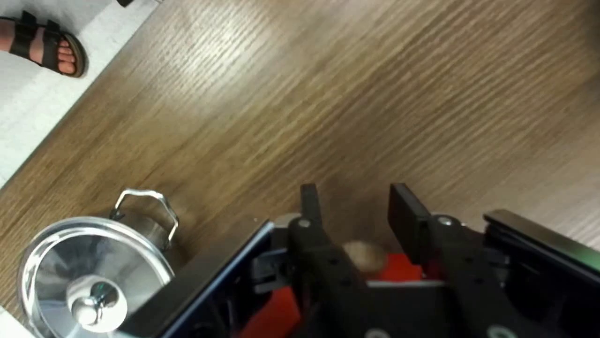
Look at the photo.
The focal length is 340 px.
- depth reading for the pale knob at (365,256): 0.212 meters
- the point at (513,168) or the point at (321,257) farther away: The point at (513,168)
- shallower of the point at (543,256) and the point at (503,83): The point at (543,256)
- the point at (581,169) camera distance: 0.189 meters
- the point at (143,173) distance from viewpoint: 0.216 meters
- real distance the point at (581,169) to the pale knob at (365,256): 0.128 meters
